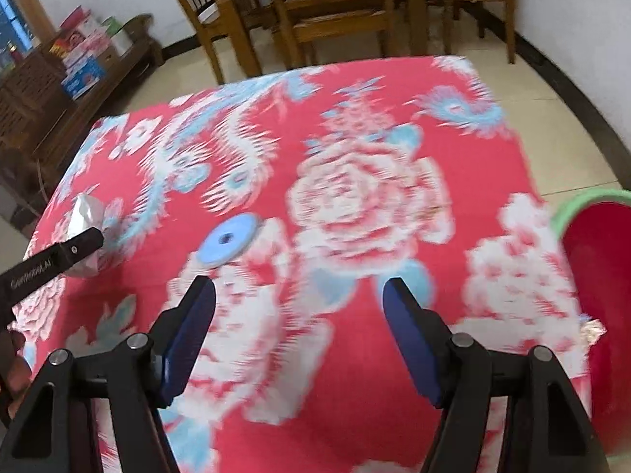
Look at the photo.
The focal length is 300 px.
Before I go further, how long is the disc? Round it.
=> 5 centimetres
